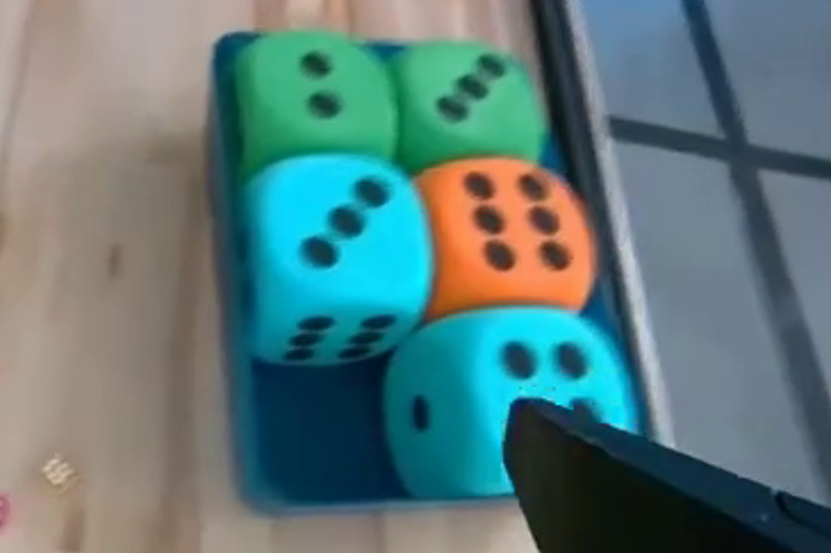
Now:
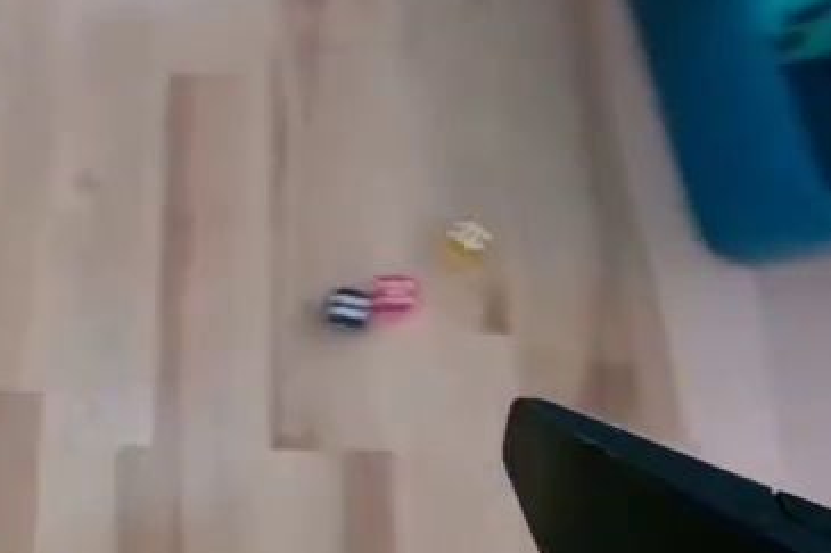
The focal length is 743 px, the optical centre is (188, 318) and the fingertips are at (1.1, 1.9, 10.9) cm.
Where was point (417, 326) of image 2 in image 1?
[5, 542]
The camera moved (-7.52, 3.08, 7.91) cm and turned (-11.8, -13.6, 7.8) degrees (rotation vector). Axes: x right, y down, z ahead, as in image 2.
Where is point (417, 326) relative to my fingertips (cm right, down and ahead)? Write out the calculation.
In image 1: (5, 542)
Lens distortion: small
With the camera's turn undone = (5, 542) rotated by (11.8, 13.6, -7.8) degrees = (208, 389)
Shift in x = 208 - 417 = -209 px
Pixels from centre = 208 - 188 = 20 px
Depth = (focal length * move right - pixels from centre * move ahead) / shift = (743 * (-7.52) - 20 * 7.91) / (-209) = (-5587.36 - 158.2) / (-209) = -5745.56 / (-209) = 27.5 cm
Right of the camera = (x - centre x) * depth / focal length = (417 - 188) * 27.5 / 743 = 8.5 cm
Down from the camera = (y - centre y) * depth / focal length = (326 - 318) * 27.5 / 743 = 0.3 cm
Offset = (right, down, depth) - fingertips = (8.5, 0.3, 27.5) - (1.1, 1.9, 10.9) = (7.4, -1.6, 16.6) cm
Between the fingers? no
